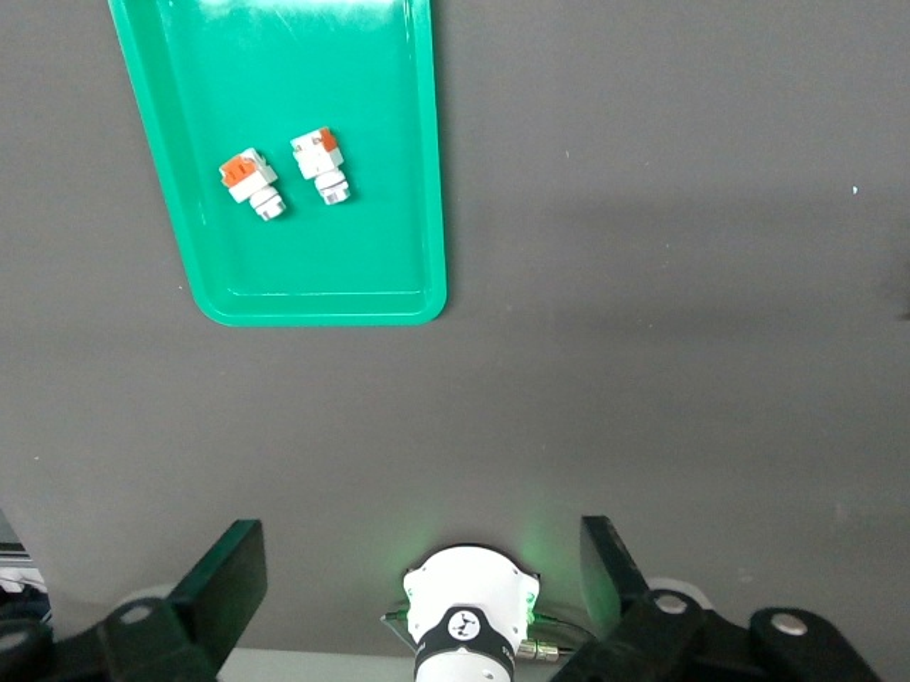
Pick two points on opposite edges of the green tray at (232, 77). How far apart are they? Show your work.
Physical size ≈ 26.0 cm
Edge pixels: (157, 166), (437, 154)
Size in pixels = √((437 − 157)² + (166 − 154)²) = 280 px
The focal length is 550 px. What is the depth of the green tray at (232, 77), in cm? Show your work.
Depth = focal length × physical size / size in pixels = 550 × 26.0 / 280 = 51.1 cm
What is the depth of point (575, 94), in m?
0.478
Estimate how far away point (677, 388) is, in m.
0.607
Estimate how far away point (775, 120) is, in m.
0.474
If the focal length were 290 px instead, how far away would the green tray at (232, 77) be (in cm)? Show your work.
Depth = focal length × physical size / size in pixels = 290 × 26.0 / 280 = 26.9 cm
